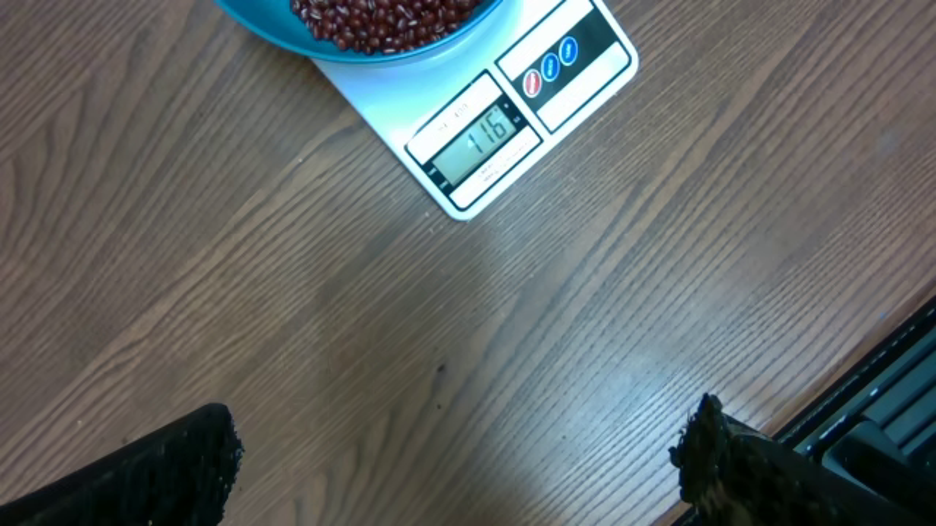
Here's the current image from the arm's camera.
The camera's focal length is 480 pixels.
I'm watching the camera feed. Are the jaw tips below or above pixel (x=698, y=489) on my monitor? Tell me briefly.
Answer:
In the image, the jaw tips are above pixel (x=698, y=489).
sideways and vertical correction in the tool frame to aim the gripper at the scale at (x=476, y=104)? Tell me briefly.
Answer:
The gripper should go 0.4 centimeters right and 3.3 centimeters up.
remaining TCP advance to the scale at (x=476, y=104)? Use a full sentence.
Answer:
The gripper's remaining advance to be level with the scale at (x=476, y=104) is 22.6 centimeters.
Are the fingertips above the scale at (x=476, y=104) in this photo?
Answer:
No.
